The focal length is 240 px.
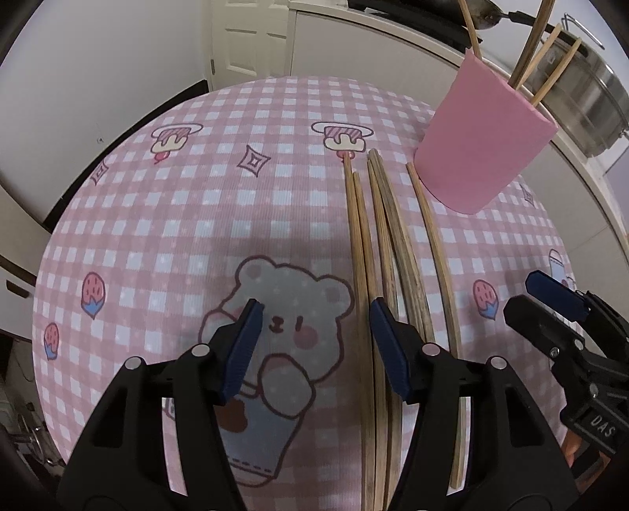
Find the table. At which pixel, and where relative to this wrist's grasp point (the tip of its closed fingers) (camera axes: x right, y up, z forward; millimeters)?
(165, 220), offset (-100, 49, 8)

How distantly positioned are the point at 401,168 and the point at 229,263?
148 mm

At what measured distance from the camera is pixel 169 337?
10.8 cm

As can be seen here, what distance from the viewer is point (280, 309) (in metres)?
0.12

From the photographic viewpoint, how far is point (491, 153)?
118mm

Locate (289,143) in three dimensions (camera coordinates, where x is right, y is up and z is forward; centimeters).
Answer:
(-2.1, 7.8, 18.0)

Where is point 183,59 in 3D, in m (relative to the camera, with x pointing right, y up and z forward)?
(-0.787, 1.080, 0.964)

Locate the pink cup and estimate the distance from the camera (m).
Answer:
(480, 146), 0.120 m

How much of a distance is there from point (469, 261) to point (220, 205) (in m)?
0.18

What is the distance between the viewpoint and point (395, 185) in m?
0.17

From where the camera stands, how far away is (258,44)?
87.6 centimetres

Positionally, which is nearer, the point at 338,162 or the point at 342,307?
the point at 342,307

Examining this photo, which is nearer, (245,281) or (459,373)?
(459,373)

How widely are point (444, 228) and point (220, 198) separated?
16.0cm

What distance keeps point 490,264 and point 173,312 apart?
0.721 ft

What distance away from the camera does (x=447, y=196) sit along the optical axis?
0.550ft

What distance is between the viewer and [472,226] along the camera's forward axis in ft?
0.56

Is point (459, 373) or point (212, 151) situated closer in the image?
point (459, 373)

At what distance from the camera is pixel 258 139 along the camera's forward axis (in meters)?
0.18
